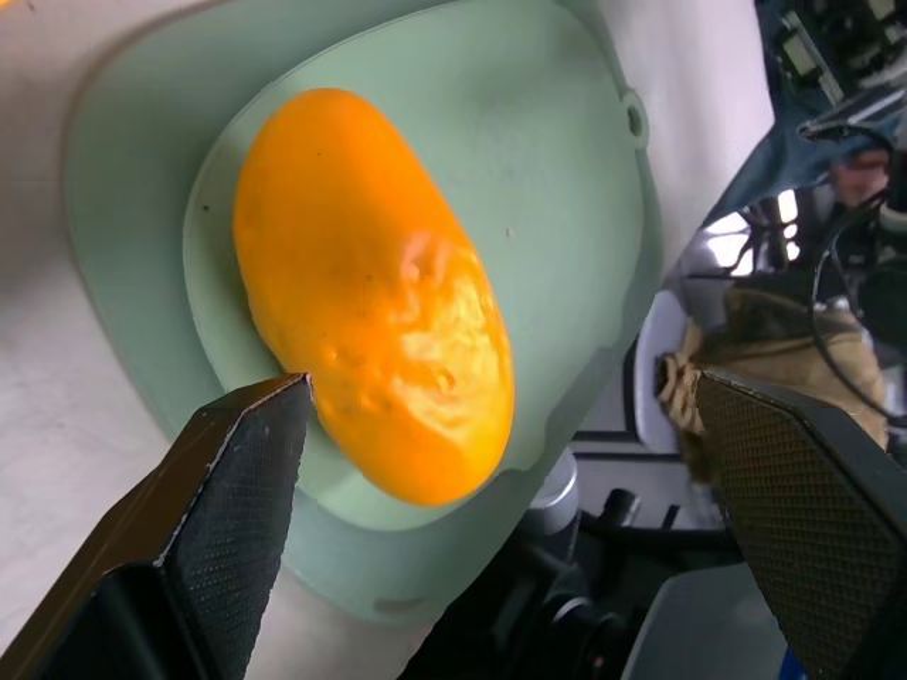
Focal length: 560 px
* **the mango width estimate:** 5 cm
* **length of the mango:** 10 cm
* **measured depth of the mango:** 12 cm
